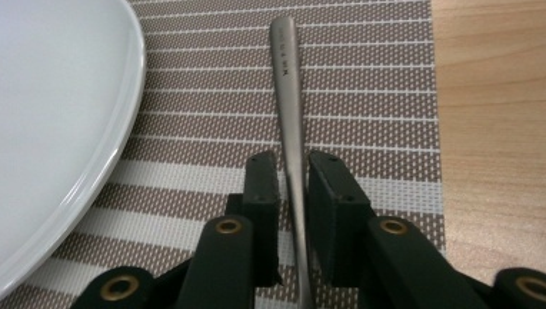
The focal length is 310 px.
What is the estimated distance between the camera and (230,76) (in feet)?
0.478

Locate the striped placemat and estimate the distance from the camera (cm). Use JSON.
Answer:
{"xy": [363, 82], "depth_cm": 13.0}

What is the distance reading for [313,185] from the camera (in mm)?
87

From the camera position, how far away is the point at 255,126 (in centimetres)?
13.1

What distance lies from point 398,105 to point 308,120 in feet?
0.116

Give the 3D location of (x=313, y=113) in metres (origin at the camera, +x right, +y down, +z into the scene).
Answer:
(0.016, -0.016, 0.127)

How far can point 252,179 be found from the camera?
0.082m

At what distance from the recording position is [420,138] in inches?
4.53

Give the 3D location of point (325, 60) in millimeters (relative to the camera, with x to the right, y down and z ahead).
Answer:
(23, -41, 139)

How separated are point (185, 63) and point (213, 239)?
0.380 feet

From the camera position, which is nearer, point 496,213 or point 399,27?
point 496,213

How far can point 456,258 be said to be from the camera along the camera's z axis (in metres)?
0.096

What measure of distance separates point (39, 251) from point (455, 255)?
13.8cm

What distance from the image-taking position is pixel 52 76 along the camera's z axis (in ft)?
0.542

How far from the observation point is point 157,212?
0.402 ft

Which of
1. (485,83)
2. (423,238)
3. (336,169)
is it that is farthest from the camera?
(485,83)

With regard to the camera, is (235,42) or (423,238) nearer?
(423,238)

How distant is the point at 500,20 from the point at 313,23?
0.253ft

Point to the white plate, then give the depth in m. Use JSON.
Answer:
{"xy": [35, 132], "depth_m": 0.150}
